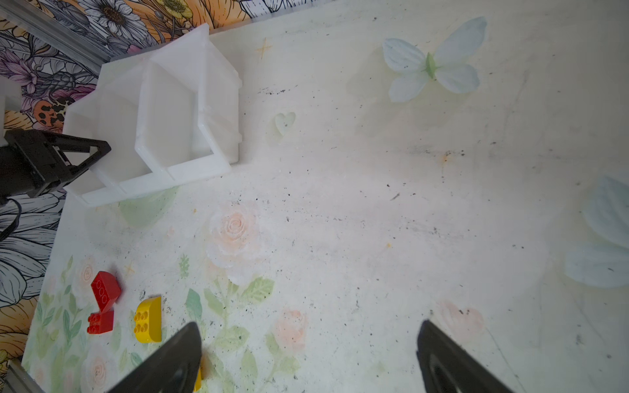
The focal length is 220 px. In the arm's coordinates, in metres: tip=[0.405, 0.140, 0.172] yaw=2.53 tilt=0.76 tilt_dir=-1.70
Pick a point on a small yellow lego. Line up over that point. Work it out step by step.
Small yellow lego: at (147, 318)
Spot straight below the gripper: (366, 284)
Error right in the picture ~ -0.327 m
Error up in the picture ~ -0.060 m
Picture right, in the arm's axes = (cos(yaw), sin(yaw)) = (cos(2.53), sin(2.53)) = (-0.819, 0.574)
Picture up, in the arm's axes = (-sin(yaw), cos(yaw)) = (-0.574, -0.819)
Move = error right * picture right + error up * picture up = -0.327 * (-0.819, 0.574) + (-0.060) * (-0.574, -0.819) = (0.302, -0.139) m
Goal = tip + move = (0.405, 0.140) + (0.302, -0.139) = (0.707, 0.001) m
Length of the move = sqrt(0.302**2 + (-0.139)**2) = 0.332 m
Already lined up (within 0.02 m)? 0.332 >= 0.02, so no
